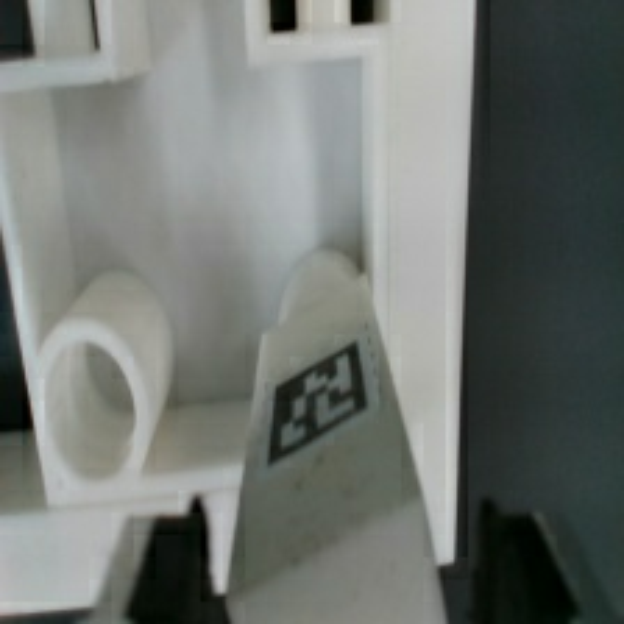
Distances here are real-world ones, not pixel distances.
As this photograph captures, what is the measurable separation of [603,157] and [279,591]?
137mm

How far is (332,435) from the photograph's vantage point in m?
0.082

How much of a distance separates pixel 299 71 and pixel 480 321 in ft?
0.259

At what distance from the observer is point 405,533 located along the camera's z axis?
2.54 inches

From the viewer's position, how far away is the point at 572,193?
0.147 m

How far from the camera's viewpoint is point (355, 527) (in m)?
0.066

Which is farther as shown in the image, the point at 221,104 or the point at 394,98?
the point at 221,104

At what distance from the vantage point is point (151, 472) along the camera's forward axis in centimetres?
13.1

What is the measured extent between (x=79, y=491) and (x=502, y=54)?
147mm

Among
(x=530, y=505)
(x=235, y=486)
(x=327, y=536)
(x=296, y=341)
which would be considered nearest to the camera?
(x=327, y=536)

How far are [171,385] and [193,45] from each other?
6.4cm

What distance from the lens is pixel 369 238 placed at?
128 mm

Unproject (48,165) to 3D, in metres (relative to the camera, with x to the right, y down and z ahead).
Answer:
(-0.079, -0.024, 0.131)

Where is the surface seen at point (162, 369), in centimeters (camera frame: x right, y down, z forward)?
(-4.8, 1.1, 13.7)

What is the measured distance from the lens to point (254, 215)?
142 millimetres

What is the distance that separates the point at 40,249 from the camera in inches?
4.91

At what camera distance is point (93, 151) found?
0.449 feet

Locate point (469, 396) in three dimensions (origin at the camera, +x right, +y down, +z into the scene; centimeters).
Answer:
(5.6, 1.8, 16.0)

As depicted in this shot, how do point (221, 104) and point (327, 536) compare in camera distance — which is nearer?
point (327, 536)

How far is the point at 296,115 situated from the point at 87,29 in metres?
0.060

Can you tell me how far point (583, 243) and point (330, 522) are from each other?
0.125m

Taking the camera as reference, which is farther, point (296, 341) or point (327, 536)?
point (296, 341)

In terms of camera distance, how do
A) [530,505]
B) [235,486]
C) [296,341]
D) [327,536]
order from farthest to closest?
[530,505] > [235,486] > [296,341] > [327,536]
